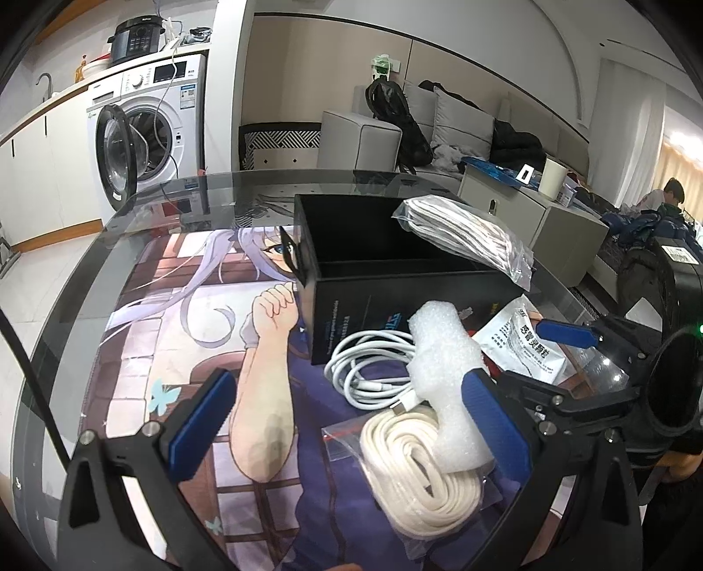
Q1. Find the black backpack. Give the pixel, then the depth in mm. Write absent for anything that's not in the picture.
A1. x=413, y=139, 995 mm

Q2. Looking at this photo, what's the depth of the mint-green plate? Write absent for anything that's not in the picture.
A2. absent

Q3. depth from camera for the surface at x=367, y=74
A3. 1313 mm

Q4. Distance of the surface at x=428, y=139 from the lens?
A4. 1377 mm

Q5. Check whether the camera can see a printed anime mat. Write 1 for yes and 0 for no.
A5. 1

Q6. Depth to the white washing machine, please. Write absent for anything that's not in the picture.
A6. 763 mm

